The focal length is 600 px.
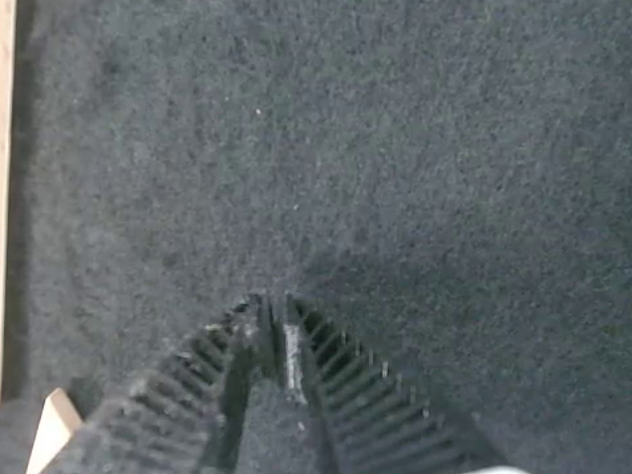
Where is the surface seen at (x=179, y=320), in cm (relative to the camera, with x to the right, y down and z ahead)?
(-3.1, 1.9, 13.8)

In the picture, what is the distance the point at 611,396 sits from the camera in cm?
14.2

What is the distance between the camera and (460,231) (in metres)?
0.136

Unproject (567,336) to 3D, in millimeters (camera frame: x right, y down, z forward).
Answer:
(58, 23, 139)

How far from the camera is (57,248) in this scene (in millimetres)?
136

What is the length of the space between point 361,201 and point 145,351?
60 mm

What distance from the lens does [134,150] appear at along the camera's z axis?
0.436 feet

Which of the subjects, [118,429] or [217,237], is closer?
[118,429]

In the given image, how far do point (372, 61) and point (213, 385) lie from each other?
7.6 centimetres

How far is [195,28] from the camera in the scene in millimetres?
129

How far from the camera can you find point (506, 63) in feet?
0.429

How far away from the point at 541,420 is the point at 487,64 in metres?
0.083

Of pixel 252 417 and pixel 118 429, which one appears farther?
pixel 252 417

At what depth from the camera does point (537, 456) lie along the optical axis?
0.471 ft

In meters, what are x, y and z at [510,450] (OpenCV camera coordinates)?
(0.046, 0.050, 0.144)

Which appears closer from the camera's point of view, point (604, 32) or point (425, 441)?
point (425, 441)

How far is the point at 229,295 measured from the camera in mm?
137

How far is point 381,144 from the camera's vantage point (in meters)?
0.133

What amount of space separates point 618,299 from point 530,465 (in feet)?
0.145

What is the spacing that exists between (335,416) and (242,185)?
0.059 meters
